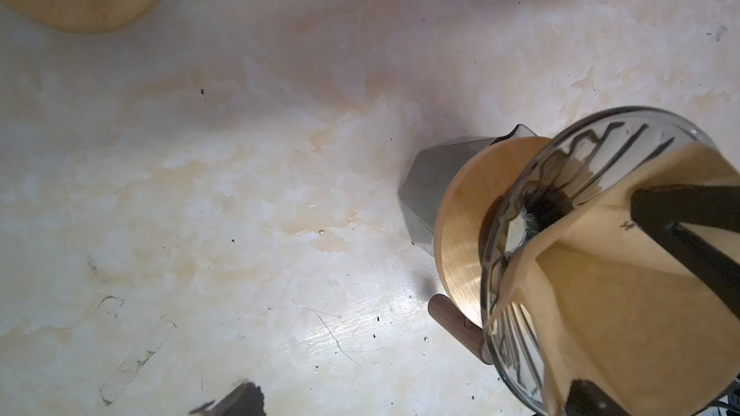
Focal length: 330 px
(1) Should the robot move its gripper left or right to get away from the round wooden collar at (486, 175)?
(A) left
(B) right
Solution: A
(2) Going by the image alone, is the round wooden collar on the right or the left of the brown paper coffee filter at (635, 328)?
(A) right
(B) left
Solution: B
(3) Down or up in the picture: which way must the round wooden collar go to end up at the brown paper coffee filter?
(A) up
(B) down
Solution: B
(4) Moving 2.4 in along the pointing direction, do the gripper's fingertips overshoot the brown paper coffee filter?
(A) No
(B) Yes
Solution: B
